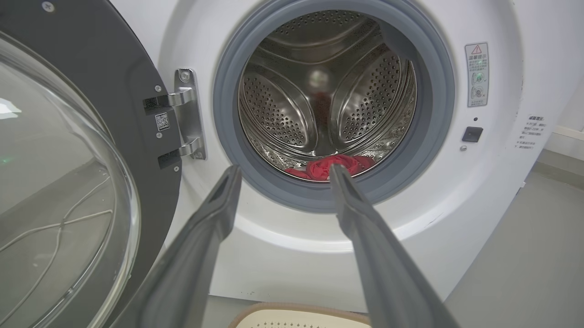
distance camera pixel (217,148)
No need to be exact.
15 inches
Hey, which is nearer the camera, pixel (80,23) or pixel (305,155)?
Pixel (80,23)
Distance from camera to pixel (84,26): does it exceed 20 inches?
No
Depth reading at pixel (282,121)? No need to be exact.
30 inches
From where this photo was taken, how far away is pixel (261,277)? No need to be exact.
19 inches
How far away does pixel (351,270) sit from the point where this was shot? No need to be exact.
18 inches
